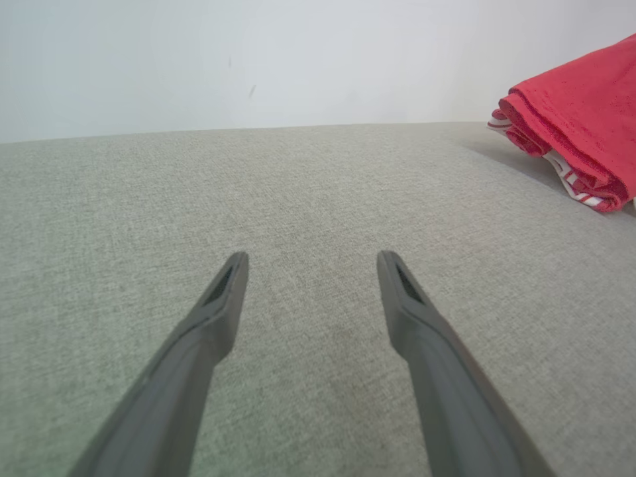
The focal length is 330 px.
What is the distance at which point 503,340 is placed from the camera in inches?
5.52

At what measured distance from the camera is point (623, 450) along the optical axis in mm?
111

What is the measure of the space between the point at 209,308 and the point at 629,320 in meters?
0.210

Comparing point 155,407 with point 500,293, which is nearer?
point 155,407

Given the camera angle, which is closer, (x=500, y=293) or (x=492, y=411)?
(x=492, y=411)

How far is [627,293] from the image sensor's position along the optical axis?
0.188 metres

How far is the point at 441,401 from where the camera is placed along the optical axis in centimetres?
6.6

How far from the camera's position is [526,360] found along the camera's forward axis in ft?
0.441

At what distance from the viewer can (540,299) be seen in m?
0.168

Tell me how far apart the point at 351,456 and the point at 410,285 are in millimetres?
51

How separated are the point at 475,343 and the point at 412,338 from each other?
7.1 centimetres

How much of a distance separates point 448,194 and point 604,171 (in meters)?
0.139

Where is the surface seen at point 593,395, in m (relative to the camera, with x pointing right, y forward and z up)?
(0.107, 0.128, -0.062)

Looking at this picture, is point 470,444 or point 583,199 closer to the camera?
point 470,444

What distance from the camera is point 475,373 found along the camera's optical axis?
6.7 centimetres

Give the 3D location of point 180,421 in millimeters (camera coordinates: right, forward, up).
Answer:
(-27, 62, -36)

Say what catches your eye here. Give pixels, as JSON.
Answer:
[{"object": "garment", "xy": [613, 132]}]

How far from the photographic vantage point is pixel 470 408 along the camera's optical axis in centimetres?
6.2
